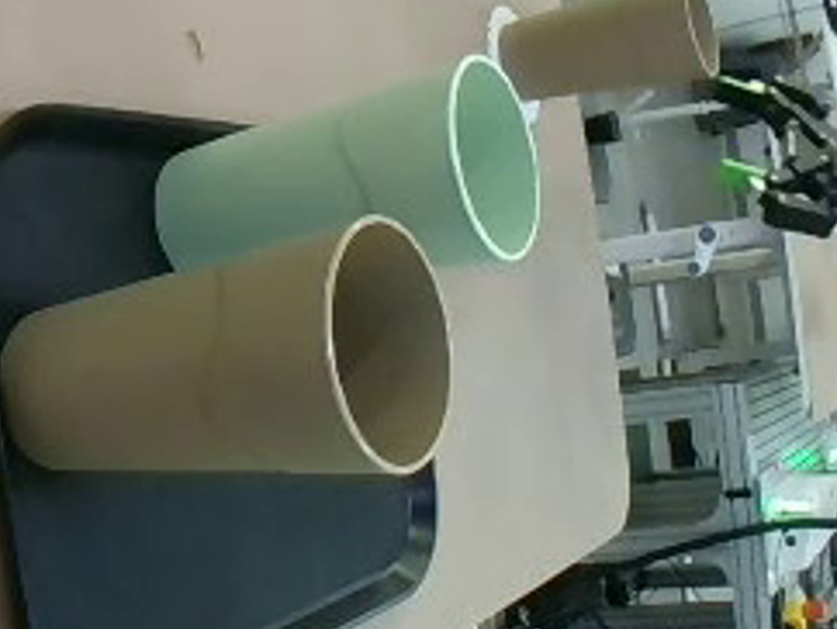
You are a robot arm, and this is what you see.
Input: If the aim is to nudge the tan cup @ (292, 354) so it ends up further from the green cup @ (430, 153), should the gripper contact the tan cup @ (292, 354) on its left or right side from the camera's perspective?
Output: right
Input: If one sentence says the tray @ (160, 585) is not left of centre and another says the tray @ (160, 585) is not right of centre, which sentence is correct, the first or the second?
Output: the second
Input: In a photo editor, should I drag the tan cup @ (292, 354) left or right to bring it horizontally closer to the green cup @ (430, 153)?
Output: right
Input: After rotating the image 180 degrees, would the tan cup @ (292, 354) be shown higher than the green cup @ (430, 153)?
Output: yes
